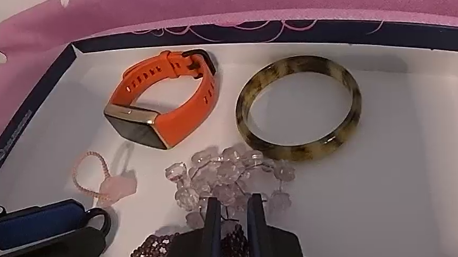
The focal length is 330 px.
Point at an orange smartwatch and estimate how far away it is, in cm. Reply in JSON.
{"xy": [156, 129], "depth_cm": 15.9}
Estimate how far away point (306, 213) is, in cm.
12.6
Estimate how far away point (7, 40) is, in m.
0.432
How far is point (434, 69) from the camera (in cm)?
13.6
